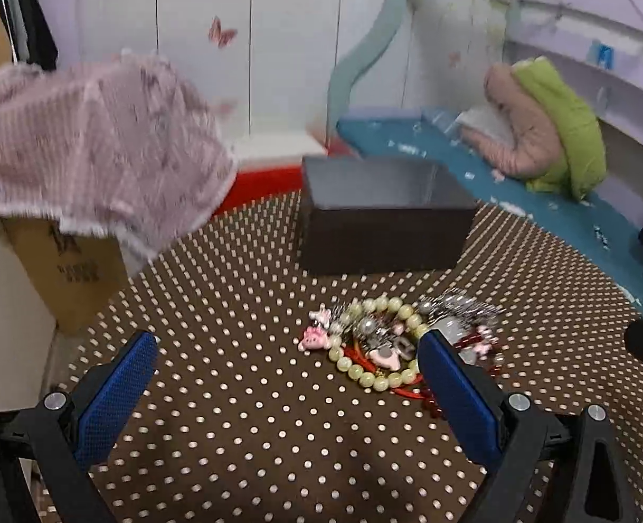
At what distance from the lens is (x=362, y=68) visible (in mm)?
1329

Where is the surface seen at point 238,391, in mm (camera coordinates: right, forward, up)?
(-49, 185, -81)

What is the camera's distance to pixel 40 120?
0.459 metres

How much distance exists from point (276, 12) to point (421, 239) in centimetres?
133.0

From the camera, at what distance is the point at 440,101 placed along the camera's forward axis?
5.153 feet

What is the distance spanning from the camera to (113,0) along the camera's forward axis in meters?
0.765

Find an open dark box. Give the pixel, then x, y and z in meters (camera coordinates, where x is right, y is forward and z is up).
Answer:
[386,218], at (0.049, 0.238, 0.031)

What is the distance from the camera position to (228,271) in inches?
10.49

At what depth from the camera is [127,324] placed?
0.690ft

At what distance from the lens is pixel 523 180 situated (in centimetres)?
113.9

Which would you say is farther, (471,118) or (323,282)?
(471,118)

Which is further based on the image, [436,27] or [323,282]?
[436,27]

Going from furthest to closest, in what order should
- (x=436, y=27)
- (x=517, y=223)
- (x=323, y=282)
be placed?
(x=436, y=27) > (x=517, y=223) > (x=323, y=282)

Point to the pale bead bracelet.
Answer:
(376, 340)

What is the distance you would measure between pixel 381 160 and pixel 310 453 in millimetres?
257

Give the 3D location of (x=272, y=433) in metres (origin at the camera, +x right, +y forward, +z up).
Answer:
(-0.026, 0.166, -0.100)

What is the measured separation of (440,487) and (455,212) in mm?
198

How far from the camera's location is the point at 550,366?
0.204m

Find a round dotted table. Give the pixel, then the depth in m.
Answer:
[267,430], 0.168 m

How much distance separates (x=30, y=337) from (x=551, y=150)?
1.979 m
